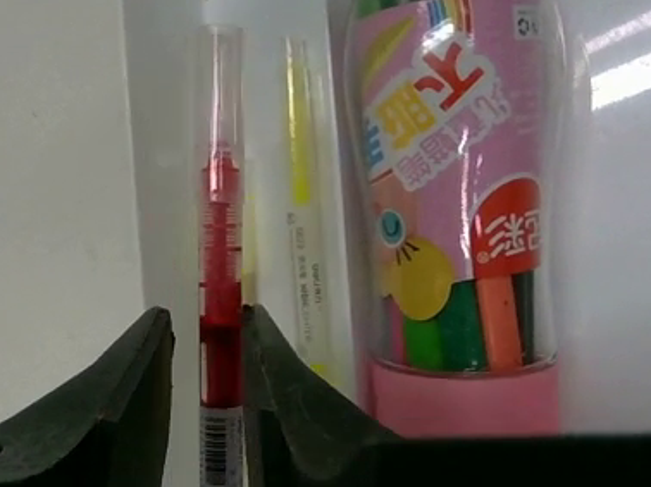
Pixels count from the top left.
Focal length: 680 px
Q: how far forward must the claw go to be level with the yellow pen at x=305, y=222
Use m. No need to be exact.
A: Around 0.06 m forward.
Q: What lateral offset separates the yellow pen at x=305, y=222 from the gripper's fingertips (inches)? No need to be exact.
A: Roughly 1 in right for the yellow pen at x=305, y=222.
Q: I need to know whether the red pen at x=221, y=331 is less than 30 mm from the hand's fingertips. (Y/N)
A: Y
